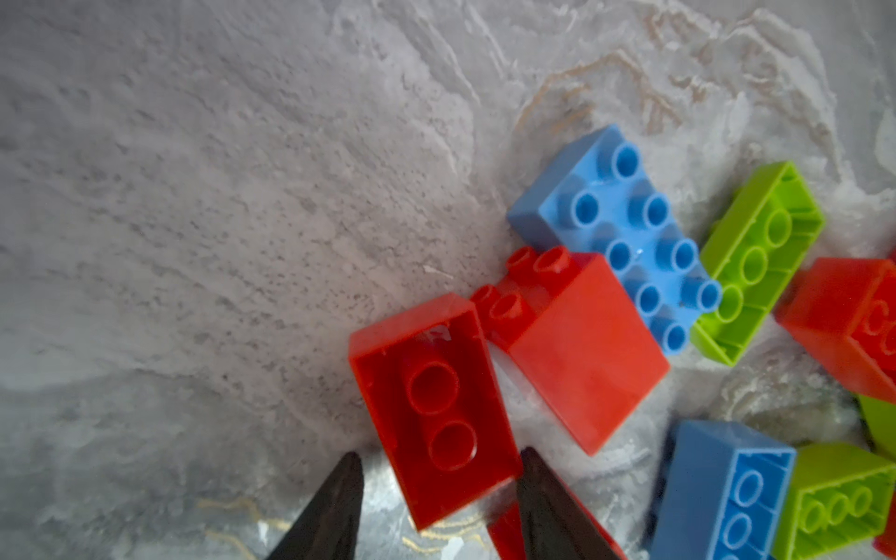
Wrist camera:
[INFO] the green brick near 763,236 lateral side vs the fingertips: Right.
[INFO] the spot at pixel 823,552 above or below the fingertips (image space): Below.
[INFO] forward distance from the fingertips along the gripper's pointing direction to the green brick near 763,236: 5 centimeters.
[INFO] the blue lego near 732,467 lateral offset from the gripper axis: Right: 10 centimeters.
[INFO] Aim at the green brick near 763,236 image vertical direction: Up.
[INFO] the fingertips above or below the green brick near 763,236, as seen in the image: Below.
